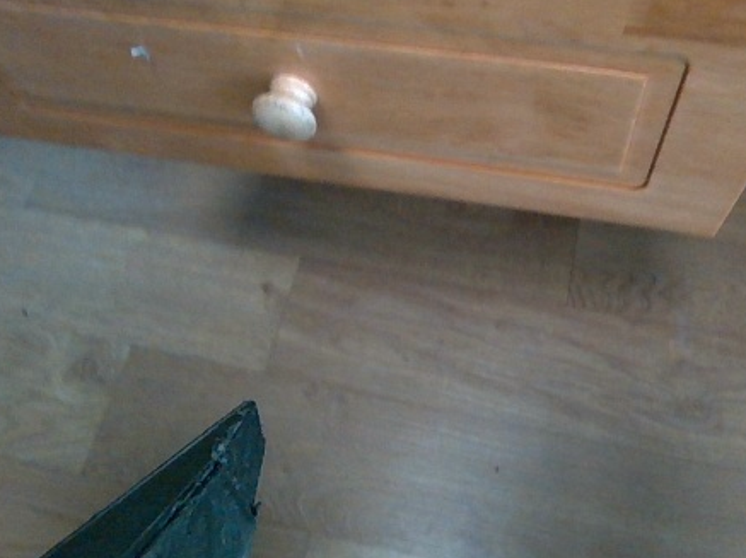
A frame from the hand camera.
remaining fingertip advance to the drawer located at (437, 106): 18.8 cm
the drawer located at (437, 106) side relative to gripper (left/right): Left
